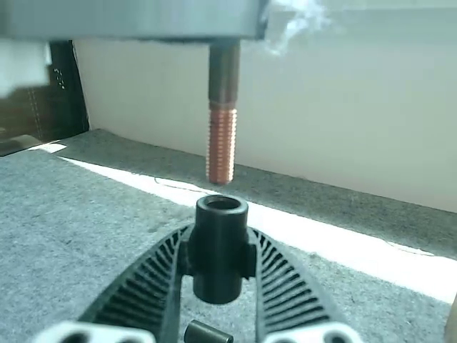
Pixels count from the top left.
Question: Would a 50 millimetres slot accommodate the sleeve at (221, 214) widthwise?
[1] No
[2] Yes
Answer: 2

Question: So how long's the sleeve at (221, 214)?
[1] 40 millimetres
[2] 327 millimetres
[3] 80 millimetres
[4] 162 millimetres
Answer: 1

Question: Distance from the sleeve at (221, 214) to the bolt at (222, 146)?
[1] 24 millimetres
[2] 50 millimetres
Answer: 1

